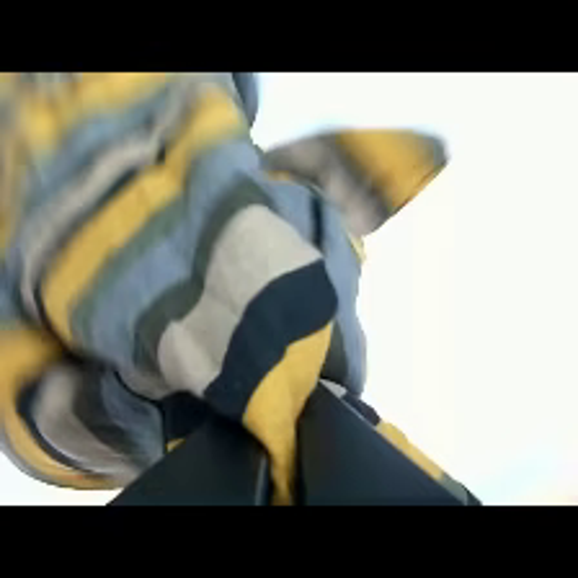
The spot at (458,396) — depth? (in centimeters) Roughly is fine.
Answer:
38 cm
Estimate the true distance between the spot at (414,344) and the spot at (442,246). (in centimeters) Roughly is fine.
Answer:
7 cm
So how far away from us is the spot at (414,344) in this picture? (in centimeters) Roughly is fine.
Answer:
38 cm
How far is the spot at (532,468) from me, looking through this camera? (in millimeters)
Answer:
362 mm
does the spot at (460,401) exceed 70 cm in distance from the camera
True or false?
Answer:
false
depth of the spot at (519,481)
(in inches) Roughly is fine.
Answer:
14 in
